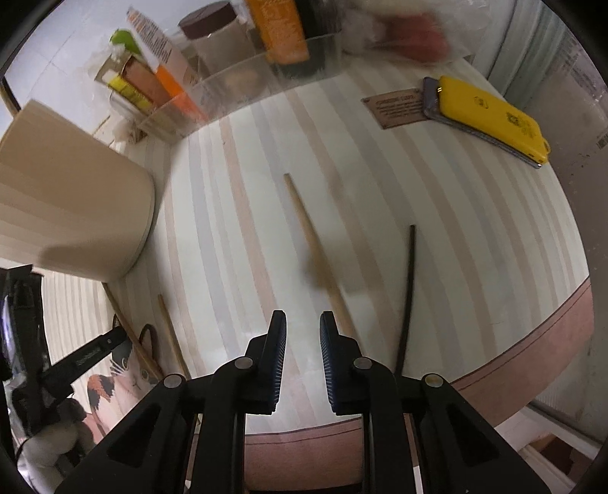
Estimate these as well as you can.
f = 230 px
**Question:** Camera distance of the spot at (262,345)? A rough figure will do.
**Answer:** 3 inches

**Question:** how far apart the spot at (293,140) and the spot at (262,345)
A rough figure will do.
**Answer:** 8 inches

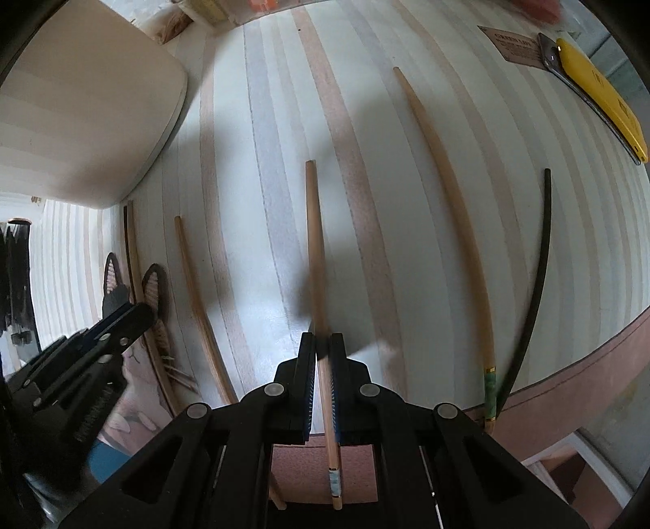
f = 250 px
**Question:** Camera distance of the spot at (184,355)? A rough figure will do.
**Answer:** 6 inches

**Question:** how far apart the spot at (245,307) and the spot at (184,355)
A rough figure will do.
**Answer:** 3 inches

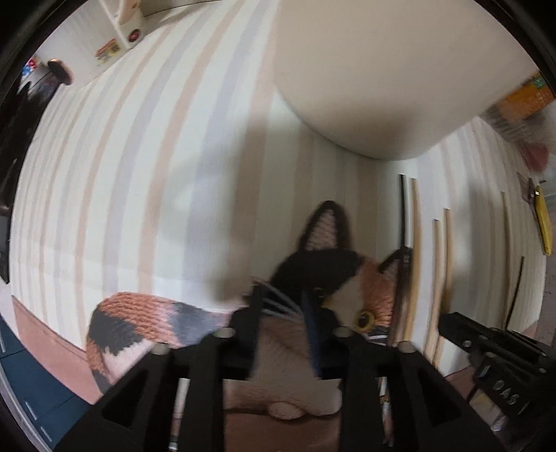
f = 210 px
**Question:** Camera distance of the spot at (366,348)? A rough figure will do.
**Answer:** 3 inches

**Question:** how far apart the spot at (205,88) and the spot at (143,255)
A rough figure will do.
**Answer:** 5 inches

